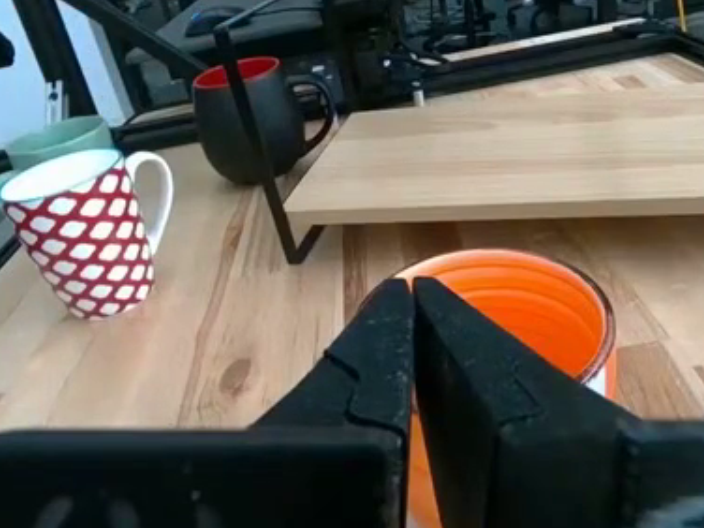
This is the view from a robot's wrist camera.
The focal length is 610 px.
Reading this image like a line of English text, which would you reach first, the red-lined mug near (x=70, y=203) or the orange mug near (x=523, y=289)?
the red-lined mug
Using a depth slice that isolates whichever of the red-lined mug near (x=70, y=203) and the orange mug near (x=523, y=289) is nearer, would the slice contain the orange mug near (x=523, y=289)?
yes
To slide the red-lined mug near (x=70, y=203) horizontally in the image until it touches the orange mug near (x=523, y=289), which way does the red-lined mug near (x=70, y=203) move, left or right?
right
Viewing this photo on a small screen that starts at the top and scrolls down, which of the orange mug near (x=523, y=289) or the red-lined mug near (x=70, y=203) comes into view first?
the red-lined mug
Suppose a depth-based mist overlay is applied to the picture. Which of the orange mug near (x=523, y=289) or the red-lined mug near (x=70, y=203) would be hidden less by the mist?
the orange mug
